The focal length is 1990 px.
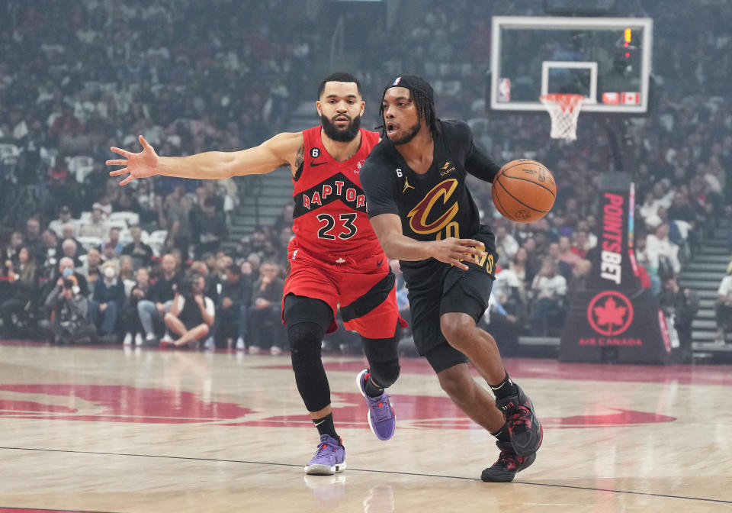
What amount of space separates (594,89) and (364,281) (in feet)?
49.6

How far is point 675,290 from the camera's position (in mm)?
28047

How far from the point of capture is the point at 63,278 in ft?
96.5

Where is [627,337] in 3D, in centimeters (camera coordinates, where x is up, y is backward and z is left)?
(-108, -2659, -349)

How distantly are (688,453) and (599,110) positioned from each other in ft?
47.9

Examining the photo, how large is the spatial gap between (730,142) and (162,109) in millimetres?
10888

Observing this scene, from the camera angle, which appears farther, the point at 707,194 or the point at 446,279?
the point at 707,194

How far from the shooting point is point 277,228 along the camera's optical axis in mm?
33562

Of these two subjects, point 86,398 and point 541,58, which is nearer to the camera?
point 86,398

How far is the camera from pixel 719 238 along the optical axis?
33656 mm

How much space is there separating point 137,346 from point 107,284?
3.71 ft

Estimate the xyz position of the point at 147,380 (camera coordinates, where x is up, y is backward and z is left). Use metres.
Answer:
(-1.18, -18.97, 2.08)

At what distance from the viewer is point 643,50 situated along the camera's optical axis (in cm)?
2509

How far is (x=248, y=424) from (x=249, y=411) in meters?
1.53

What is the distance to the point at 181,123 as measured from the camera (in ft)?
125

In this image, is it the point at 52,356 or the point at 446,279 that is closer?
the point at 446,279

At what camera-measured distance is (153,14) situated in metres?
40.7

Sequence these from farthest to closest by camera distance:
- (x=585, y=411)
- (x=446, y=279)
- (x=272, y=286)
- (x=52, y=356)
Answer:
(x=272, y=286) → (x=52, y=356) → (x=585, y=411) → (x=446, y=279)

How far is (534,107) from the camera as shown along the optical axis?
25.5 metres

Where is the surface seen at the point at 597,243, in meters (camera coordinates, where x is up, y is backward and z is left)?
(0.18, -26.58, -3.09)

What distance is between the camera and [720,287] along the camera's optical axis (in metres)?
28.6

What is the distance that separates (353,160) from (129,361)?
13100 mm

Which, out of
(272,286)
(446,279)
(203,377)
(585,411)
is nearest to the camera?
(446,279)
